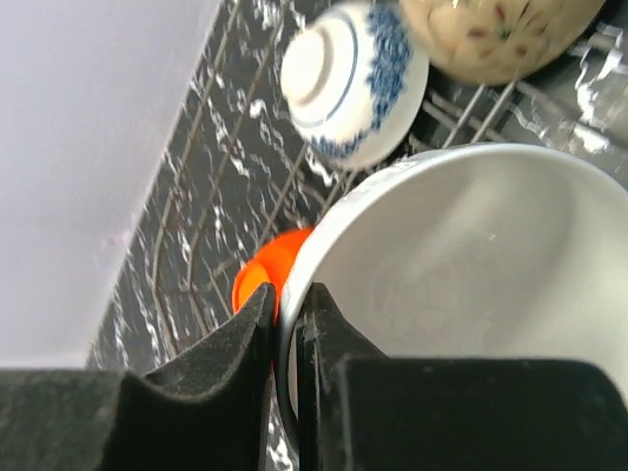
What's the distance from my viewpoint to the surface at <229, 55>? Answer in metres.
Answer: Its depth is about 0.533 m.
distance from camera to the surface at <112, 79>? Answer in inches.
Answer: It's 23.1 in away.
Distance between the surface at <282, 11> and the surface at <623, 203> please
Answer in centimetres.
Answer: Approximately 38.6 cm.
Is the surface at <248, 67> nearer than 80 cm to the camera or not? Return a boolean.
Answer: True
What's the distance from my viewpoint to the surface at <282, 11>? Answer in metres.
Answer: Roughly 0.446 m from the viewpoint.
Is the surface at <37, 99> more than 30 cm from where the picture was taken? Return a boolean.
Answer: True
